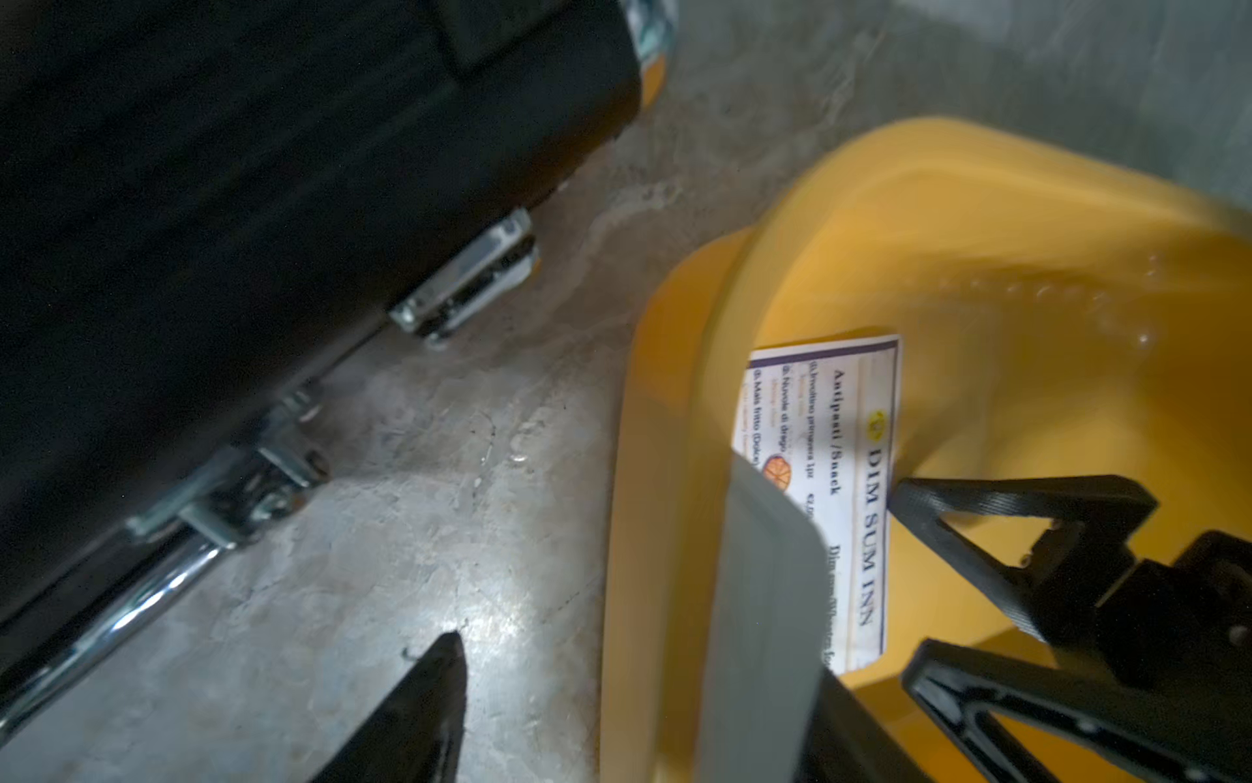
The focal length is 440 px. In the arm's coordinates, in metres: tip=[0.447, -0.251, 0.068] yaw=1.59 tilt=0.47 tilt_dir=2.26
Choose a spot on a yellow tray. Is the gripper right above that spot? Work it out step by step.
Yellow tray: at (1041, 389)
Spot straight below the gripper: (557, 535)
Error right in the picture ≈ 0.242 m
Error up in the picture ≈ 0.031 m
Picture right, in the arm's axes = (cos(yaw), sin(yaw)) = (cos(1.59), sin(1.59)) = (-0.019, 1.000)
Picture up, in the arm's axes = (-sin(yaw), cos(yaw)) = (-1.000, -0.019)
Move = error right × picture right + error up × picture up = 0.242 × (-0.019, 1.000) + 0.031 × (-1.000, -0.019) = (-0.036, 0.241) m
New position = tip + move = (0.447, -0.251) + (-0.036, 0.241) = (0.411, -0.010) m
Distance to move = √((-0.036)² + 0.241²) = 0.244 m
Lined up (within 0.02 m)? 0.244 ≥ 0.02, so no
